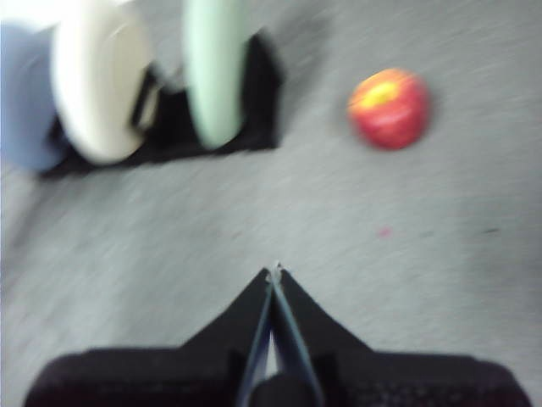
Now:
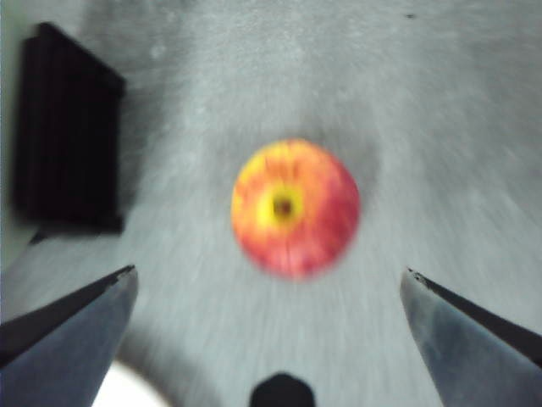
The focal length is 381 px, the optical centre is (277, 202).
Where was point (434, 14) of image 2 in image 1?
[477, 30]
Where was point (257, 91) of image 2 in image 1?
[366, 73]
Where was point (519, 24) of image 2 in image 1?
[529, 30]
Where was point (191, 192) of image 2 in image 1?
[322, 125]
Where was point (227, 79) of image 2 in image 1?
[348, 69]
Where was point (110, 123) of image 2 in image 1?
[279, 92]
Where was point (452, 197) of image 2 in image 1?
[488, 116]
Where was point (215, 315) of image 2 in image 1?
[331, 187]
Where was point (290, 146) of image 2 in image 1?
[388, 71]
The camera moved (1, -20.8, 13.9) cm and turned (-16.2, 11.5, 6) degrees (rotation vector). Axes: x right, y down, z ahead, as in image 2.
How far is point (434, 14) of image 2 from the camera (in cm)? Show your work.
Same point in image 1: (477, 30)
Lens distortion: small
Without the rotation = (477, 30) rotated by (16.2, -11.5, -6) degrees = (389, -120)
Disparity in y = -120 - 14 = -134 px
Pixels from centre = -120 - 202 = -322 px
Depth = (focal length * move down - pixels from centre * move ahead) / disparity = (381 * (-20.8) - (-322) * 13.9) / (-134) = (-7924.8 - (-4475.8)) / (-134) = -3449 / (-134) = 25.7 cm
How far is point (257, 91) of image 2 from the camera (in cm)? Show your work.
Same point in image 1: (366, 73)
Lens distortion: small
Without the rotation = (366, 73) rotated by (16.2, -11.5, -6) degrees = (273, -65)
Disparity in y = -65 - 91 = -156 px
Pixels from centre = -65 - 202 = -267 px
Depth = (focal length * move down - pixels from centre * move ahead) / disparity = (381 * (-20.8) - (-267) * 13.9) / (-156) = (-7924.8 - (-3711.3)) / (-156) = -4213.5 / (-156) = 27.0 cm
